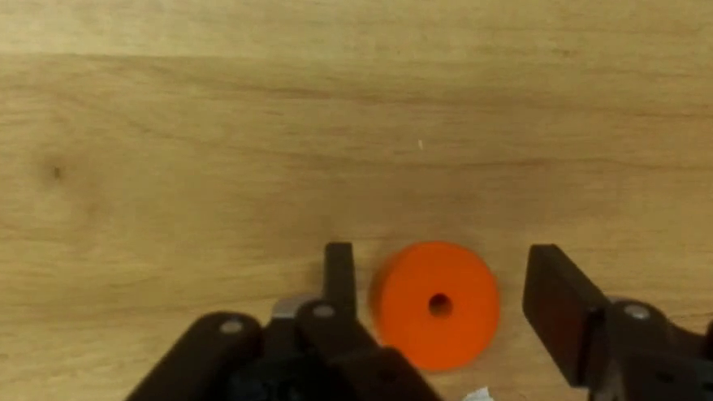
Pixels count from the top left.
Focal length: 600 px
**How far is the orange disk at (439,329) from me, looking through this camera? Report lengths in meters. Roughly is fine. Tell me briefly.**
Looking through the camera, the orange disk at (439,329) is about 0.17 metres away.

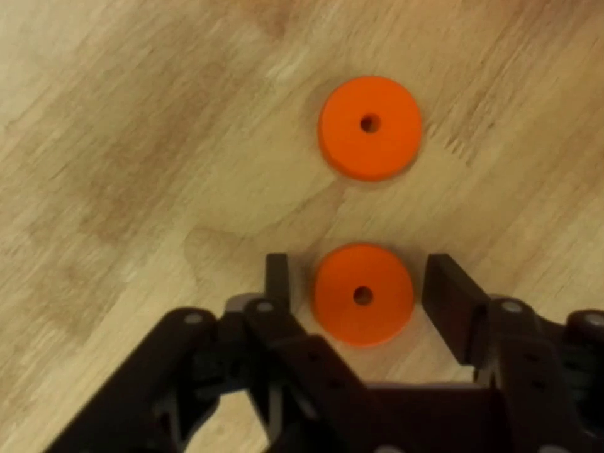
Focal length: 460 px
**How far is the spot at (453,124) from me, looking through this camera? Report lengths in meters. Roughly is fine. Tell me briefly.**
Looking through the camera, the spot at (453,124) is about 0.18 metres away.

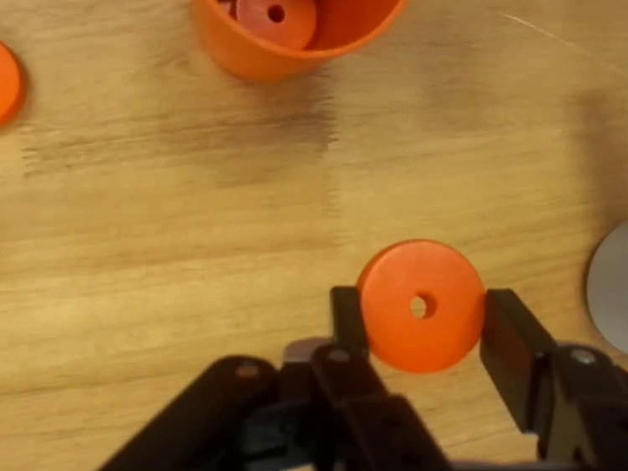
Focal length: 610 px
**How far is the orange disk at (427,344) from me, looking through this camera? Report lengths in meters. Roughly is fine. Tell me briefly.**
Looking through the camera, the orange disk at (427,344) is about 0.16 metres away.

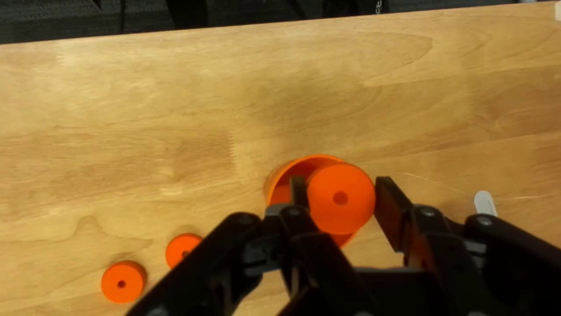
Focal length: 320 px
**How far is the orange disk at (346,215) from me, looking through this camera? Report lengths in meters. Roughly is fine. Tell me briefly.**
Looking through the camera, the orange disk at (346,215) is about 0.16 metres away.

